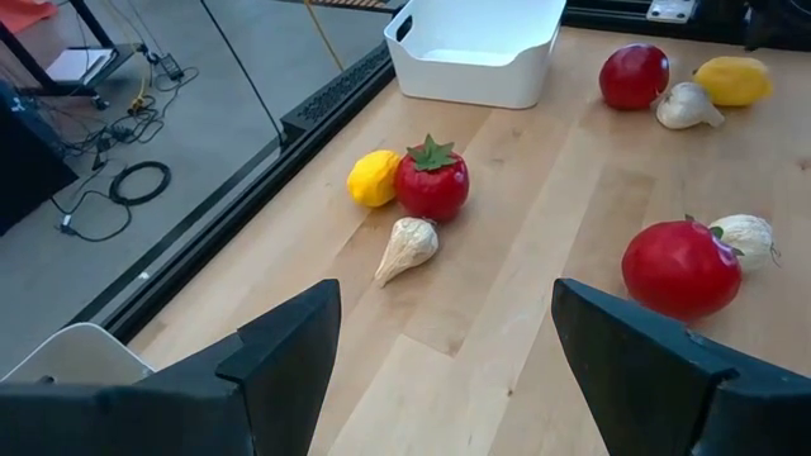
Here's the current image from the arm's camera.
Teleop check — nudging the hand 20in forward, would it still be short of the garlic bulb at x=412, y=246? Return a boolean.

False

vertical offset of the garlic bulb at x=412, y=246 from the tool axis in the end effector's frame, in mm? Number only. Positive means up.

-71

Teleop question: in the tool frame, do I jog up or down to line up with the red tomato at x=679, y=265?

down

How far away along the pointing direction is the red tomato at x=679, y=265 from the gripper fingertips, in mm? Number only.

146

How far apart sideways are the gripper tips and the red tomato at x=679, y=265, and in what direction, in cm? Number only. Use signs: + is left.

-16.6

